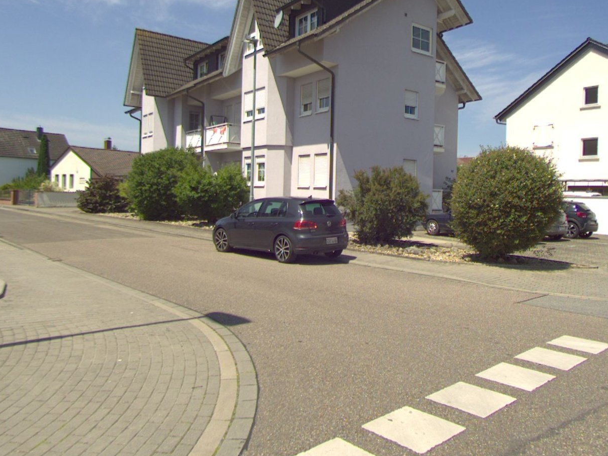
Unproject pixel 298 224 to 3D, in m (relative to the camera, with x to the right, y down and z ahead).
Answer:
(-0.12, -0.07, 11.14)

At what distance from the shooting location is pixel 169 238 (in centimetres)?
1649

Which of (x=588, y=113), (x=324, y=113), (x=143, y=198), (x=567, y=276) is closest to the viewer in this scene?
(x=567, y=276)

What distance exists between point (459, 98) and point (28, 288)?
76.1ft

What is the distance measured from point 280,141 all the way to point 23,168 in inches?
1965

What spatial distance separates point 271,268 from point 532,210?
18.3 feet

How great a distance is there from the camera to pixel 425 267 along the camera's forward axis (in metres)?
10.7

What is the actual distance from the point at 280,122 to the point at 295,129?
2.24ft

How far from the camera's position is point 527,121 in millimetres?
30462

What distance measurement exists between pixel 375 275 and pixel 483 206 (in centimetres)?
294

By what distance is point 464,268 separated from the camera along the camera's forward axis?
420 inches

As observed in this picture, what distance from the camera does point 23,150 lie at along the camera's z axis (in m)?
59.6

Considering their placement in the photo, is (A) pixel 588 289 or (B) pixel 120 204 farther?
(B) pixel 120 204

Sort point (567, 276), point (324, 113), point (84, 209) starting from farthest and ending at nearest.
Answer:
point (84, 209), point (324, 113), point (567, 276)

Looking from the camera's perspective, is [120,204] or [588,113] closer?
[588,113]

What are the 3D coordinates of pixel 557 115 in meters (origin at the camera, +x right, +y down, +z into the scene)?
(15.06, -6.41, 28.89)

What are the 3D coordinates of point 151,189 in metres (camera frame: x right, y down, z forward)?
(-6.92, -1.67, 22.77)

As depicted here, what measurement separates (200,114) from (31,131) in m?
44.4

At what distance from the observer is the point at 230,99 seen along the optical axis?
84.4ft

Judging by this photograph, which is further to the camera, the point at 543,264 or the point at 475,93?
the point at 475,93

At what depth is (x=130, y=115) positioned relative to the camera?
33.4 m

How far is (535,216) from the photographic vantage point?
34.0 feet

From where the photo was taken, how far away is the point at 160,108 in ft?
94.3
